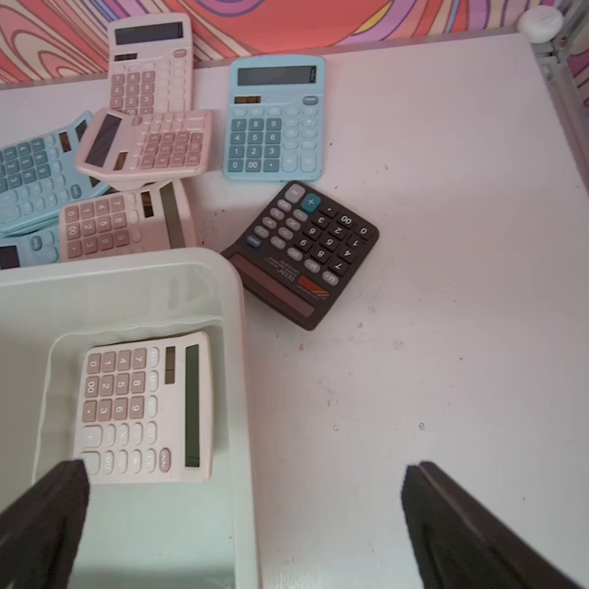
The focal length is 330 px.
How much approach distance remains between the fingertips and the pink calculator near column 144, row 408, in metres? 0.167
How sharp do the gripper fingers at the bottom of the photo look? Blurry and out of focus
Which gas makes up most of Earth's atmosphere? Nitrogen
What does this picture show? A gripper's dark fingers reach over a white table with pink, blue and black calculators on it and a pale bin holding one more calculator.
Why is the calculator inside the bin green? The calculator inside the bin isn't green; it is pale pink.
